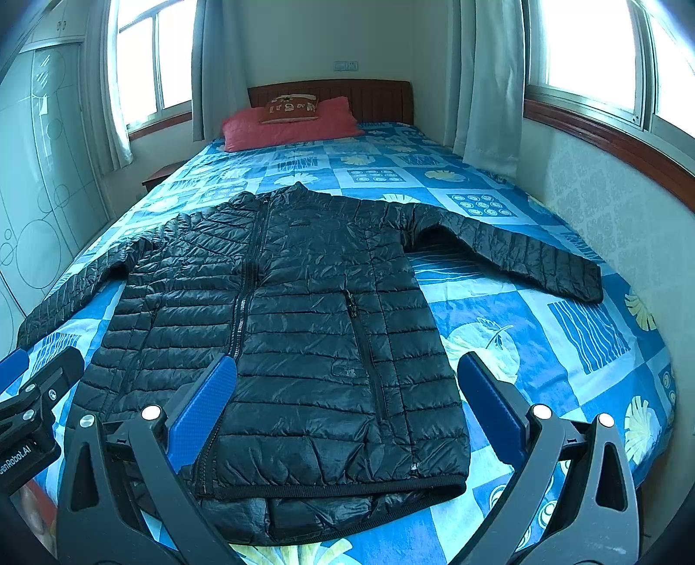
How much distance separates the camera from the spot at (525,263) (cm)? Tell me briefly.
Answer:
Depth: 39 cm.
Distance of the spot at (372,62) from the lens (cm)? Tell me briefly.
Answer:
140 cm from the camera.
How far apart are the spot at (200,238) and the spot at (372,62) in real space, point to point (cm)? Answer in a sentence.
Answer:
My estimate is 178 cm.
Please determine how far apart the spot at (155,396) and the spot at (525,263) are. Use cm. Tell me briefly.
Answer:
58 cm or so.
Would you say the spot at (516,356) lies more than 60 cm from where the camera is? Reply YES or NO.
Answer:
NO
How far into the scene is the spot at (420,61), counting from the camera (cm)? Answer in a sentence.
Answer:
It's roughly 122 cm from the lens.
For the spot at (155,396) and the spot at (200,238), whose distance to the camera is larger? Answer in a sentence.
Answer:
The spot at (200,238) is further.
